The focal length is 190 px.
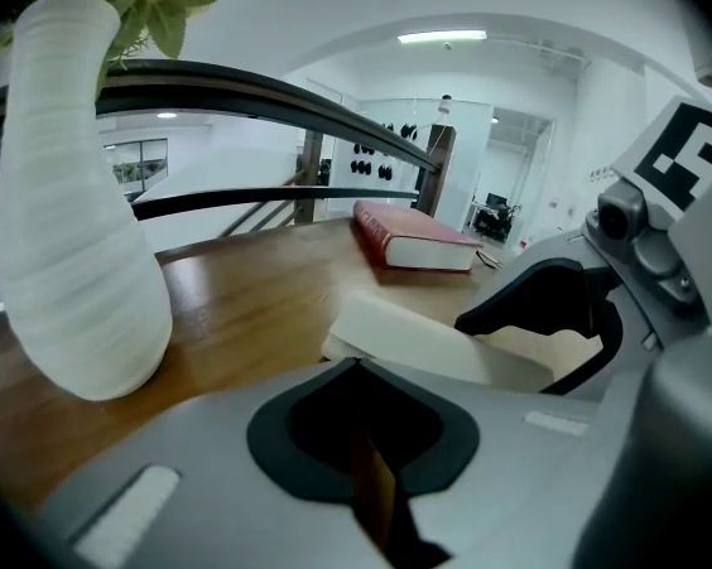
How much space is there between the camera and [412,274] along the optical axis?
0.862 ft

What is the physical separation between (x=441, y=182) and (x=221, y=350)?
4.619 feet

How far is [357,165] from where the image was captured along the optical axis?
3.417 meters

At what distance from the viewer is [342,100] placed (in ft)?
8.527

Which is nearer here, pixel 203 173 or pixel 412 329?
pixel 412 329

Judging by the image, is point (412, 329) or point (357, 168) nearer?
point (412, 329)

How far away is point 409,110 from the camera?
241.9 cm

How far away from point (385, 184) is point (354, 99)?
6.197ft

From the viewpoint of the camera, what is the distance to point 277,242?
0.907 feet

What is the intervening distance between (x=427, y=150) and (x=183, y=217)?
1.999 m

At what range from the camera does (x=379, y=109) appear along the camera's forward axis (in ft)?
8.820

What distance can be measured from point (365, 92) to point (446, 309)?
4.462 metres

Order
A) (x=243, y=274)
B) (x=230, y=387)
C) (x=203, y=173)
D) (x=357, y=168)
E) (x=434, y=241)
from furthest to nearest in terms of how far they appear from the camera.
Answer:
(x=357, y=168) > (x=203, y=173) > (x=434, y=241) > (x=243, y=274) > (x=230, y=387)

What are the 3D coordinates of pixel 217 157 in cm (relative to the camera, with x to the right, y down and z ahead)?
(-126.7, -114.2, 127.2)

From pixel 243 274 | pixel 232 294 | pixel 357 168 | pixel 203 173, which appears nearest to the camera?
pixel 232 294

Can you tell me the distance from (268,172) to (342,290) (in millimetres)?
2108

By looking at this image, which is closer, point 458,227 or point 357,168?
point 458,227

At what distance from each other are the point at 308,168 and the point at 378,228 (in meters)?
1.975

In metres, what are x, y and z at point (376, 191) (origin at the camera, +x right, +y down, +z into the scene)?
(0.083, -0.366, 0.687)

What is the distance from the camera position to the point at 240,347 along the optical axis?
0.122 m

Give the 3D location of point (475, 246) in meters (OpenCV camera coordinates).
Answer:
(0.192, -0.058, 0.272)

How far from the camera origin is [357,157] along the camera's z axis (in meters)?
3.351

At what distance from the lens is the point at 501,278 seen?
0.120m
